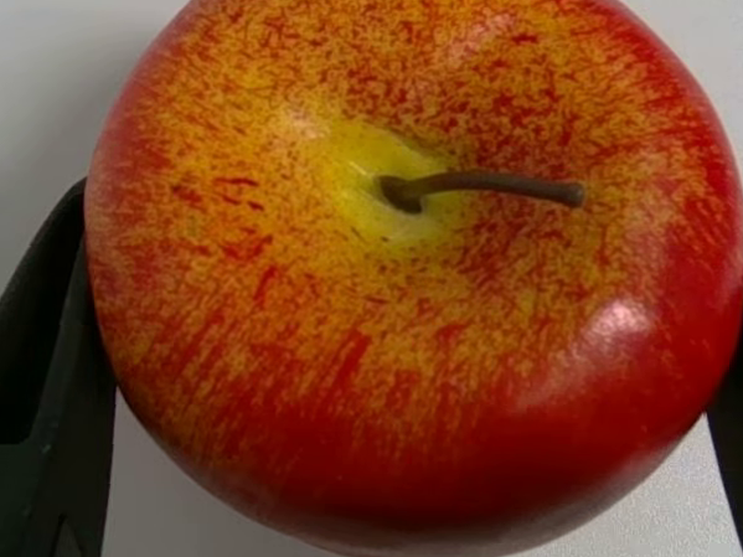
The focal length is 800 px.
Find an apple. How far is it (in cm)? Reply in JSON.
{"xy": [423, 347], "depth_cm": 7.3}
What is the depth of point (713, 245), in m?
0.080
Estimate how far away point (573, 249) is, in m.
0.077
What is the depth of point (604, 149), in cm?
8.1
